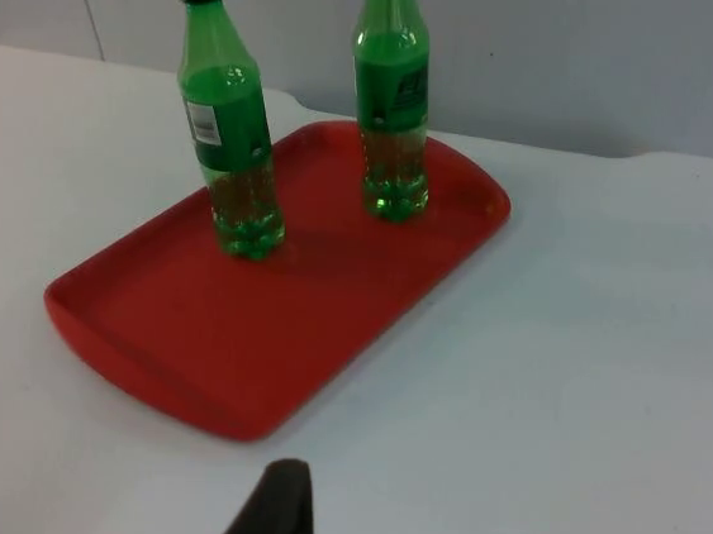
From where the picture was taken, the spot at pixel x=224, y=309 is about 0.633 meters away.
The z-distance from the camera to the spot at pixel x=8, y=31 is 1.048 meters.
The difference in camera distance, the spot at pixel x=58, y=65 minus the spot at pixel x=435, y=346, is 0.423 meters.
Depth-wise, the spot at pixel x=573, y=158 exceeds the spot at pixel x=618, y=414 by 0.242 meters.
The spot at pixel x=241, y=286 is at a depth of 0.654 meters.
